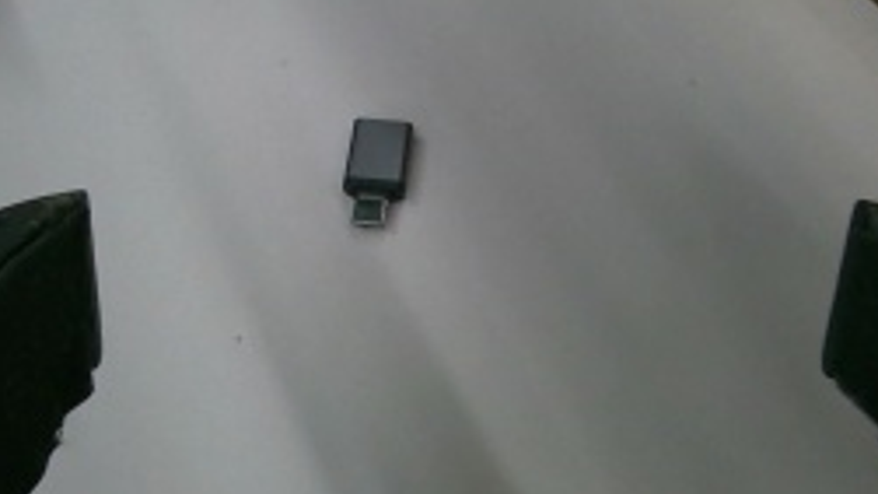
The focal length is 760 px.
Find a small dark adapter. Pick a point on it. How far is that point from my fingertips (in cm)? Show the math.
Where the fingertips would meet: at (443, 205), depth ≈ 11.2 cm
Small dark adapter: at (376, 169), depth ≈ 17.9 cm
Ahead = object depth - fingertip depth = 17.9 - 11.2 = 6.7 cm
Right of the fingertips ≈ -1.1 cm
Down from the fingertips ≈ -0.4 cm
Distance = √(ahead² + right² + down²) = √(6.7² + (-1.1)² + (-0.4)²) = 6.8 cm
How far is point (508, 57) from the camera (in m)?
0.201
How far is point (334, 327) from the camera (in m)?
0.171
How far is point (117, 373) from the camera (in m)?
0.170
